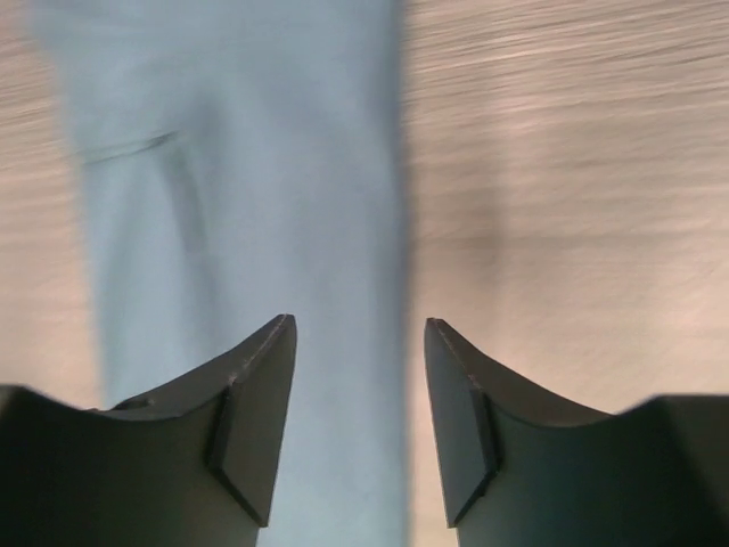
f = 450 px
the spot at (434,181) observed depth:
21.1 cm.
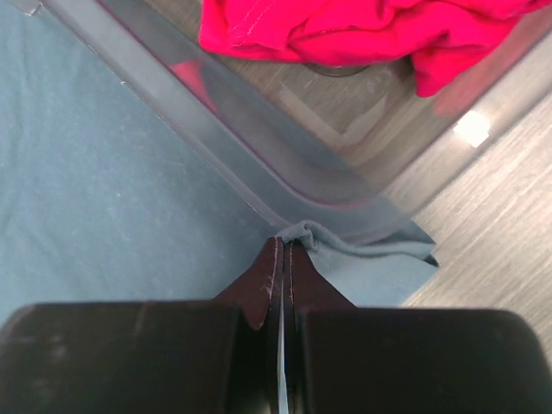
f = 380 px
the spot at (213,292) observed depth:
26.1 cm.
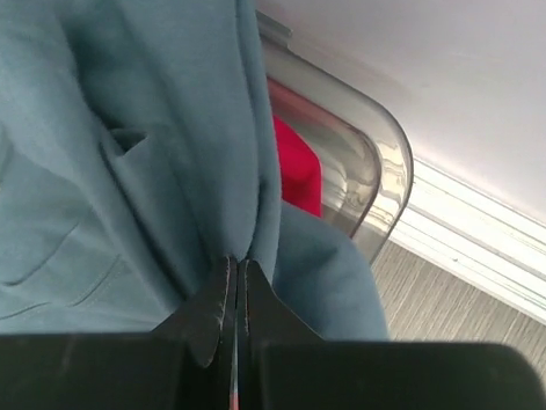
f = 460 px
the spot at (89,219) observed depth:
18.5 cm.
